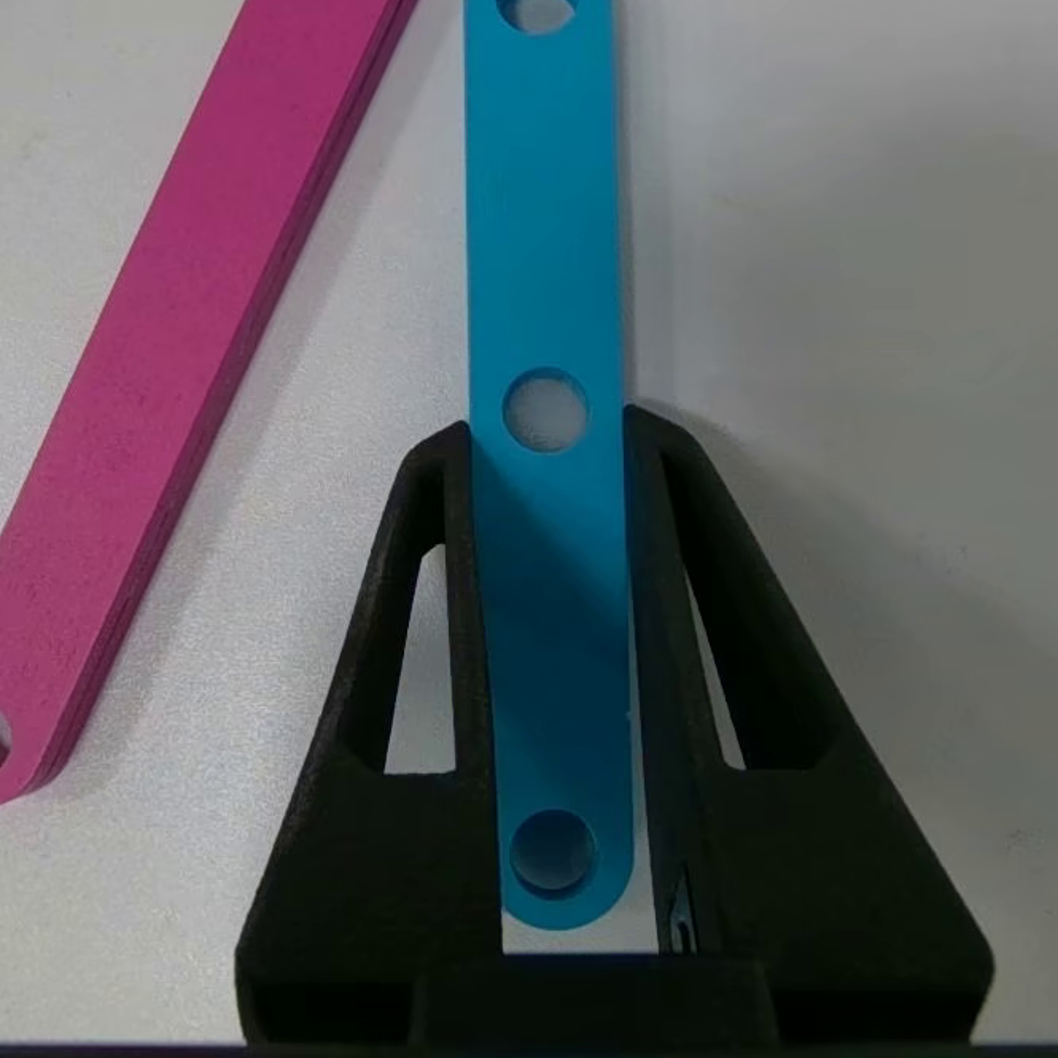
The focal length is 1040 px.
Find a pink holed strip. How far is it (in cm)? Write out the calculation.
Location: (171, 344)
Opposite edges: (99, 316), (241, 381)
Apparent size = sqrt((241 - 99)^2 + (381 - 316)^2) = 156 px
Real size ≈ 2.0 cm
Distance from the camera = focal length * real size / apparent size = 1040 * 2.0 / 156 = 13.3 cm
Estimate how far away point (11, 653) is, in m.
0.128
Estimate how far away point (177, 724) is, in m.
0.131
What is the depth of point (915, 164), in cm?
12.4
